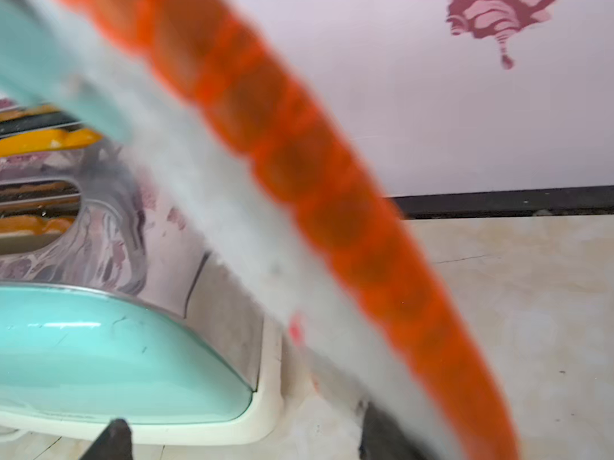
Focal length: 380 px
Measure how far the surface at (x=349, y=44) and the surface at (x=578, y=148) are from each other.
Answer:
It comes to 21.6 cm.
depth of the surface at (x=3, y=223)
Answer:
It's 18.3 cm away.
what is distance of the surface at (x=349, y=44) to the camera
Answer:
Maybe 29.1 cm.
